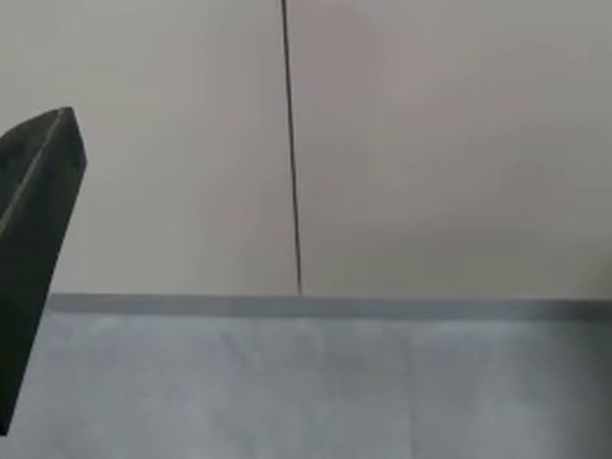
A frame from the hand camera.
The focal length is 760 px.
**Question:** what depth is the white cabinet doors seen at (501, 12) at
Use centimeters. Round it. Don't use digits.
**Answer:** Fifty-four centimetres.

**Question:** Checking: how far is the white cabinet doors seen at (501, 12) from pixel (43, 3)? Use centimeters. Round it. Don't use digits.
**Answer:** Thirty-four centimetres.

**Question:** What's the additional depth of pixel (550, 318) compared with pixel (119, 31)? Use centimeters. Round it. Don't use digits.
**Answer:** Thirty-three centimetres.

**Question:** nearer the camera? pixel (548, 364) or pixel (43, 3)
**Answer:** Pixel (43, 3).

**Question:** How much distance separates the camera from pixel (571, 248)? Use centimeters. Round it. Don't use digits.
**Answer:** Seventy-four centimetres.

